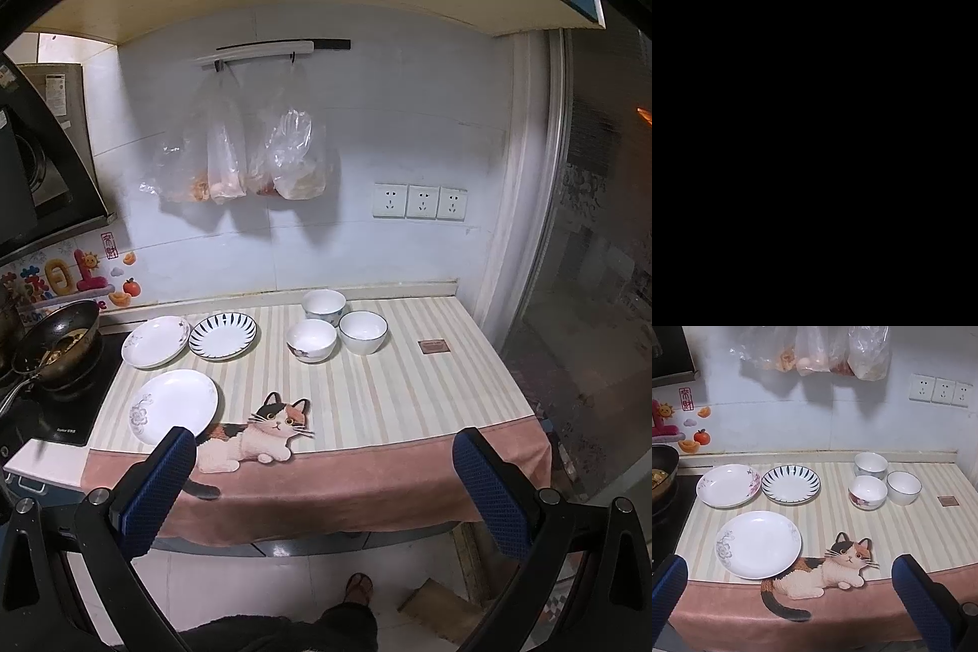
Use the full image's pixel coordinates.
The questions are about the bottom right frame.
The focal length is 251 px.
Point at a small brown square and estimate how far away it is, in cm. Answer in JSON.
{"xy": [949, 501], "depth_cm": 70.0}
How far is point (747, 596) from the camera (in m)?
0.493
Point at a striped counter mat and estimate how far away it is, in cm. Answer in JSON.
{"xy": [929, 529], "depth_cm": 61.8}
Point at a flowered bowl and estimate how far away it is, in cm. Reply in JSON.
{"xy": [867, 492], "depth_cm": 69.6}
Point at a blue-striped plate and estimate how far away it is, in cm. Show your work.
Position in the image: (791, 484)
Edge pixels: (761, 485), (820, 485)
Size in pixels = 820 - 761 = 59 px
Real size: about 18.5 cm
Depth = focal length * real size / size in pixels = 251 * 18.5 / 59 = 78.7 cm
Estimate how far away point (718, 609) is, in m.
0.465
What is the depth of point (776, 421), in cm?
78.6
